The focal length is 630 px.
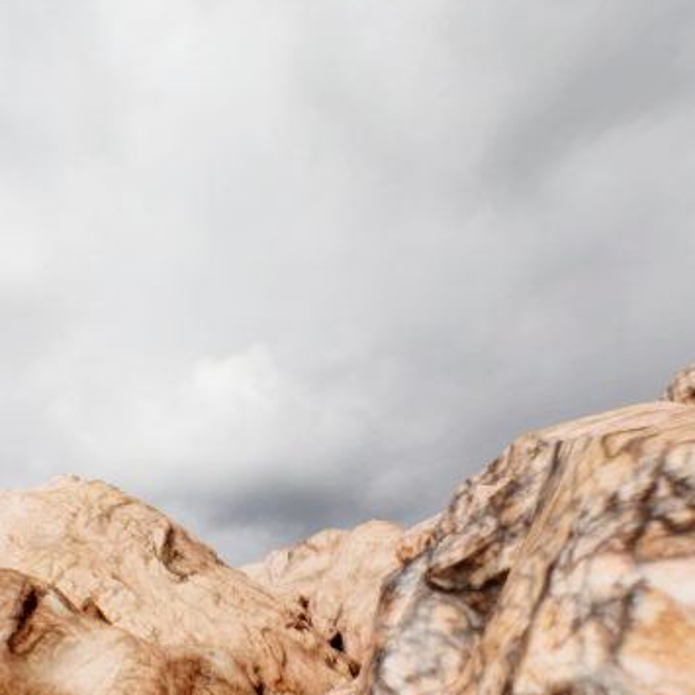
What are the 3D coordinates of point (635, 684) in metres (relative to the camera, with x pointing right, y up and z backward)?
(1.98, -2.37, -4.28)

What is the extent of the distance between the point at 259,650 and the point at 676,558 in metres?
23.3

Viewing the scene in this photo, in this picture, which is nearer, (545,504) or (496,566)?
(545,504)

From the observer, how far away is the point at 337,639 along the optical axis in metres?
61.2

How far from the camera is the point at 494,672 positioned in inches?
212

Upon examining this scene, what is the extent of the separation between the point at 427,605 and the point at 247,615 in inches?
833

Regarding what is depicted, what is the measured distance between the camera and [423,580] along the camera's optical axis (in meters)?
8.92

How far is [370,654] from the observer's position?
8.29 metres

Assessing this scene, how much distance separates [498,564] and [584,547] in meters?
3.15

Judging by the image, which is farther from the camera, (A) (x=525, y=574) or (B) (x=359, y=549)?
(B) (x=359, y=549)

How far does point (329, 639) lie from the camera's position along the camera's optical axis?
6100 cm

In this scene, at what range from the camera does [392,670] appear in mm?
7697

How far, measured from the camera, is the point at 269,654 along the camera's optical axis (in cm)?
2437

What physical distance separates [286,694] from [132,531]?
1030 cm

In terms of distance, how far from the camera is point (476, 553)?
28.8 feet

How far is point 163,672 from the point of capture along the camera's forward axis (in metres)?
18.7

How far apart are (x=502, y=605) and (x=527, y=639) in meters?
0.64

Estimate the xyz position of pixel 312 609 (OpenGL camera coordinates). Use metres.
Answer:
(-3.92, -29.04, -64.82)

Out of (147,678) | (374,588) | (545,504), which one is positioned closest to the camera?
(545,504)

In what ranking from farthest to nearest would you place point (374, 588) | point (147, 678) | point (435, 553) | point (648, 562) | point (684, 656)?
point (374, 588)
point (147, 678)
point (435, 553)
point (648, 562)
point (684, 656)

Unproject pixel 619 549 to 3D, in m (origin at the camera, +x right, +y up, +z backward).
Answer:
(2.19, -1.69, -5.19)

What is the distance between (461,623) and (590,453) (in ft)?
11.1

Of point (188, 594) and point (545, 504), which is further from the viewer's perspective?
point (188, 594)
